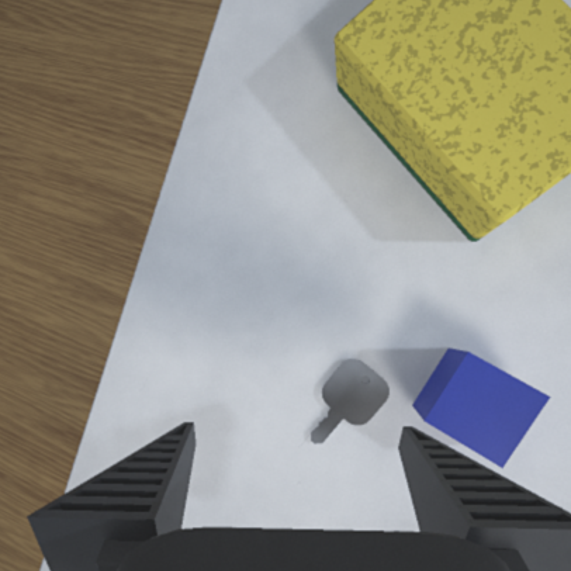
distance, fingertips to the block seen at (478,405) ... 8 cm
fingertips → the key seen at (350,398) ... 7 cm
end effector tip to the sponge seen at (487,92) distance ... 15 cm
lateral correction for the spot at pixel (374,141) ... Right
